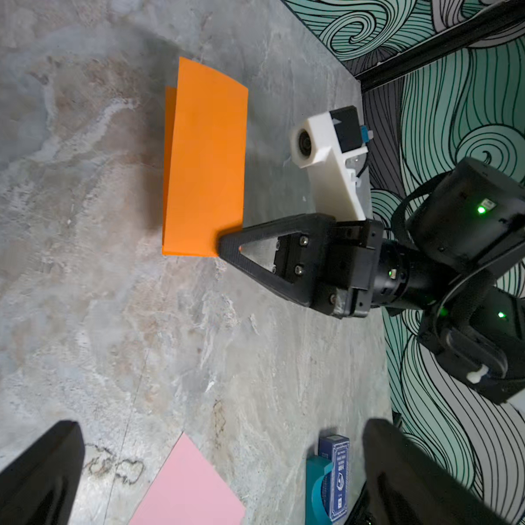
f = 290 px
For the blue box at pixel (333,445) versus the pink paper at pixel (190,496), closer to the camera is the pink paper.
